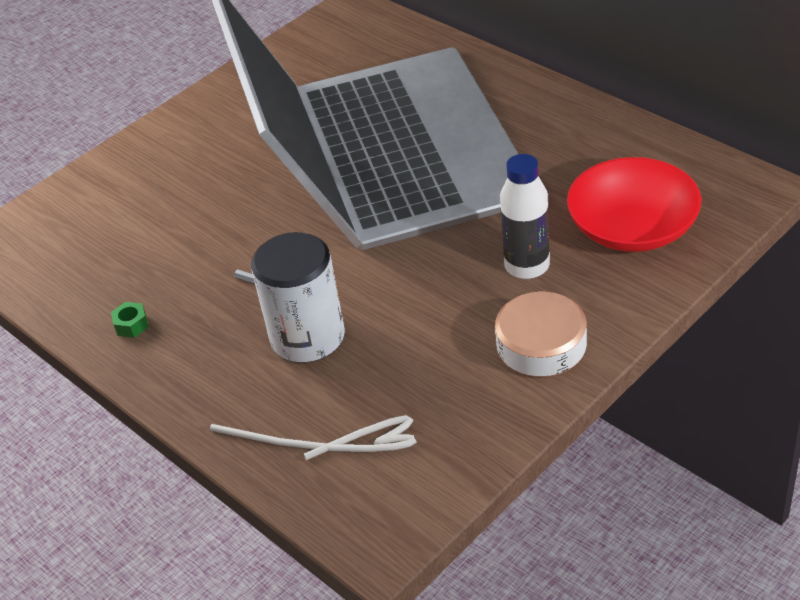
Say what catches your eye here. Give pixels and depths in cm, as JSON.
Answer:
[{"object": "can", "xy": [298, 296], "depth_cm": 119.0}]

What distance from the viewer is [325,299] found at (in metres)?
1.211

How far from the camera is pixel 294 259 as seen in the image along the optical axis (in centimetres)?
120.0

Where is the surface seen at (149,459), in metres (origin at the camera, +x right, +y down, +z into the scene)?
(-0.390, 0.249, 2.028)

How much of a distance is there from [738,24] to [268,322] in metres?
0.583

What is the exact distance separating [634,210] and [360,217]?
287mm

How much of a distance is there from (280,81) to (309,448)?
1.562 feet

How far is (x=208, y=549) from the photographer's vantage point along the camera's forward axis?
1896 mm

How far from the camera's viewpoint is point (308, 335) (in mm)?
1227

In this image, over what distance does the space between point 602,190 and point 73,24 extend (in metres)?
1.924

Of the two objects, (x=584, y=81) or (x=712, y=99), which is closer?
(x=712, y=99)

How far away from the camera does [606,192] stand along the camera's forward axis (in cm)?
136.9

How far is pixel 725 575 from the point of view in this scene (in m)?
1.777

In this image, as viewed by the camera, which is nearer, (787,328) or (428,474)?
(428,474)

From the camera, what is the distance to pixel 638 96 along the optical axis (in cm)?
152.6

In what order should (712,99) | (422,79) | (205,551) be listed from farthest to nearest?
1. (205,551)
2. (422,79)
3. (712,99)

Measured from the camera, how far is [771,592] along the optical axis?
1752mm

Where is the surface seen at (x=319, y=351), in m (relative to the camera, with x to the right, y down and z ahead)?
(-0.077, 0.049, 1.246)
